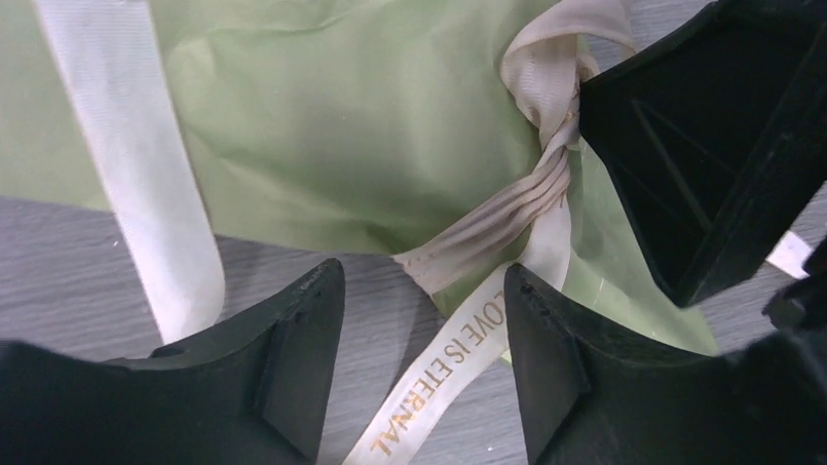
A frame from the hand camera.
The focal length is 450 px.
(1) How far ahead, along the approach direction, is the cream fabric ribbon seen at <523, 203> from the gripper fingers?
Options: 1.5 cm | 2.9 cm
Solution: 1.5 cm
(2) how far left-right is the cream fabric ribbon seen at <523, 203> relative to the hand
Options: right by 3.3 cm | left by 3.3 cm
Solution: right by 3.3 cm
